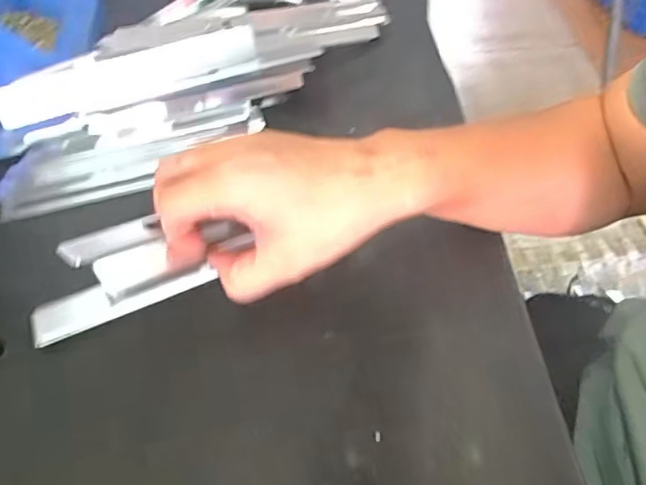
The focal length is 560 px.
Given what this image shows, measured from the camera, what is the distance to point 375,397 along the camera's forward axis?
357 mm

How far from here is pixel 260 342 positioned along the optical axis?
0.378 meters

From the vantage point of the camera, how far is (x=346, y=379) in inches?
14.33

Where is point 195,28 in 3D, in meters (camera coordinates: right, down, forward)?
(-0.120, -0.201, 0.509)

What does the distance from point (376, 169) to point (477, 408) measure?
6.19 inches

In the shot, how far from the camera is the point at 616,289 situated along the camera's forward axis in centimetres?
99.7

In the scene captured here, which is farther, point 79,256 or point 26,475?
point 26,475

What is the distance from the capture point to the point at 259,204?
29.4 centimetres

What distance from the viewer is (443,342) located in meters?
0.375

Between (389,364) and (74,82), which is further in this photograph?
(74,82)

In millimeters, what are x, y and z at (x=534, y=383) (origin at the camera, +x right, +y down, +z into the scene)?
(128, 85, 347)

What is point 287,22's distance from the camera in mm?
531

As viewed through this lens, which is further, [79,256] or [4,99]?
[4,99]

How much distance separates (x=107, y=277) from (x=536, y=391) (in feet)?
0.937

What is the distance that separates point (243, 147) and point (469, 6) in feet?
6.227

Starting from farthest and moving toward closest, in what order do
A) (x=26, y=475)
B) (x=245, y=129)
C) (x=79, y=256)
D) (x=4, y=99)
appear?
(x=245, y=129)
(x=4, y=99)
(x=26, y=475)
(x=79, y=256)

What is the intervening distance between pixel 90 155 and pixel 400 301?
281 mm

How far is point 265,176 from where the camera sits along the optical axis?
0.957 ft

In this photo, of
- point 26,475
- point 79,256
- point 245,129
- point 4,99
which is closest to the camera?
point 79,256

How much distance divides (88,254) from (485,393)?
0.249 metres

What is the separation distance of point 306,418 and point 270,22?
366 mm

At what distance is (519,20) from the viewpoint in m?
1.784

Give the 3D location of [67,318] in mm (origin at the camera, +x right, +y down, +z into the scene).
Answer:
(-173, 50, 373)
